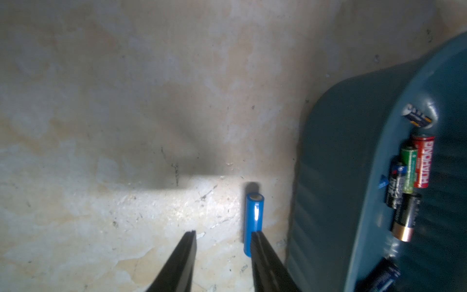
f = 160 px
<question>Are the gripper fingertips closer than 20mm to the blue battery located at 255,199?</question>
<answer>No</answer>
